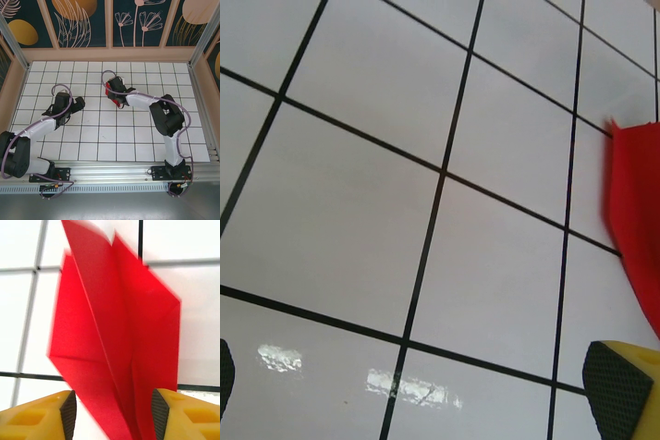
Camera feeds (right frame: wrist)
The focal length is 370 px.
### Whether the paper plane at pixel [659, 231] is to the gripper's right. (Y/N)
Y.

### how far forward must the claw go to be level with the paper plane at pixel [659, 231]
About 17.7 cm.

